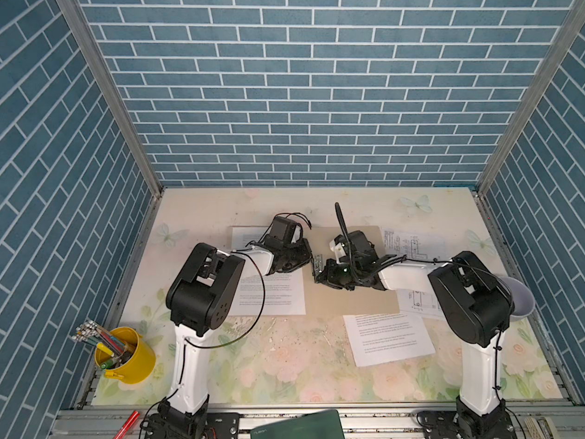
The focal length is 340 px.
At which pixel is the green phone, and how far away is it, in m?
(313, 432), 0.736 m
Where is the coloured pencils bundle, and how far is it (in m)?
(110, 350), 0.756 m
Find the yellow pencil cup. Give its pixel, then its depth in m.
(123, 356), 0.732 m
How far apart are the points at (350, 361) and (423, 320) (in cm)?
23.3
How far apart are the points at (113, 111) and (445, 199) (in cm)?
112.2
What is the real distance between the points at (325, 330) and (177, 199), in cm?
70.9
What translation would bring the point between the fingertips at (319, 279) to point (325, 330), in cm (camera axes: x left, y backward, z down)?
-1.3, 8.6, 11.8
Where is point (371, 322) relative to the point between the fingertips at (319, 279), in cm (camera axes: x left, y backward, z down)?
-13.9, 7.2, 10.2
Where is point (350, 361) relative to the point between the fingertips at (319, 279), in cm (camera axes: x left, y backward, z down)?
-7.3, 13.8, 17.8
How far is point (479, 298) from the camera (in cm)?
55.2
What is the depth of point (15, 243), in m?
0.657
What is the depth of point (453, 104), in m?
1.030
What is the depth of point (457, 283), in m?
0.553
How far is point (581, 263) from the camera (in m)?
0.826
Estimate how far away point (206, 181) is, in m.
1.267
